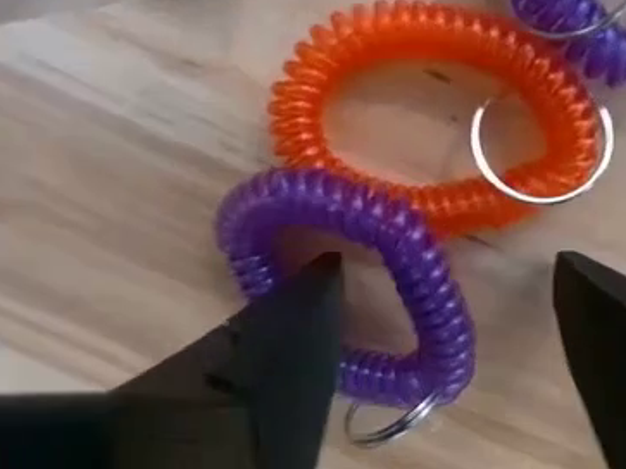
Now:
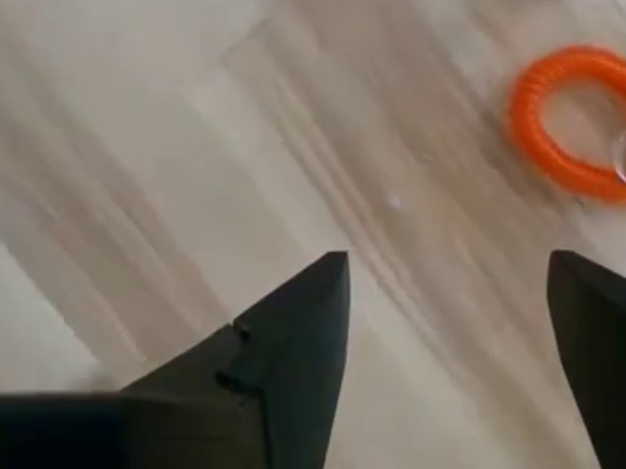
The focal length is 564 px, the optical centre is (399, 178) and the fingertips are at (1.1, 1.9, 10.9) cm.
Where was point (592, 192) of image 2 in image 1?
[469, 227]
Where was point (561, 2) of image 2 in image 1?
out of view
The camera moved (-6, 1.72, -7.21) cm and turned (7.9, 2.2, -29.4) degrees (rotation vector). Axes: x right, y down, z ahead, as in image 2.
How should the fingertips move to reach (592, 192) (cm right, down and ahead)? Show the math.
Match in image 1: (469, 227)
Lens distortion: small
With the camera's turn undone = (469, 227) rotated by (-7.9, -2.2, 29.4) degrees = (396, 327)
Shift in x = 396 − 592 = -196 px
Pixels from centre = 396 − 399 = -3 px
Depth = (focal length × move right − pixels from centre × move ahead) ÷ shift = (564 × (-6) − (-3) × (-7.21)) ÷ (-196) = (-3384 − 21.63) ÷ (-196) = -3405.63 ÷ (-196) = 17.4 cm
Right of the camera = (x − centre x) × depth ÷ focal length = (592 − 399) × 17.4 ÷ 564 = 6.0 cm
Down from the camera = (y − centre y) × depth ÷ focal length = (192 − 178) × 17.4 ÷ 564 = 0.4 cm
Offset = (right, down, depth) − fingertips = (6.0, 0.4, 17.4) − (1.1, 1.9, 10.9) = (4.9, -1.5, 6.5) cm
If I closed now, would that point be between the fingertips? no
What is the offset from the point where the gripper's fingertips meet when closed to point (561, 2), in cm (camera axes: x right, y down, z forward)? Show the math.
Match in image 1: out of view, so can't triangulate
Estimated depth ≈ 17.3 cm
Right of the camera = (x − centre x) × depth ÷ focal length = (561 − 399) × 17.3 ÷ 564 = 5.0 cm
Down from the camera = (y − centre y) × depth ÷ focal length = (2 − 178) × 17.3 ÷ 564 = -5.4 cm
Offset = (right, down, depth) − fingertips = (5.0, -5.4, 17.3) − (1.1, 1.9, 10.9) = (3.9, -7.3, 6.4) cm
If I closed now, would that point be between the fingertips? no
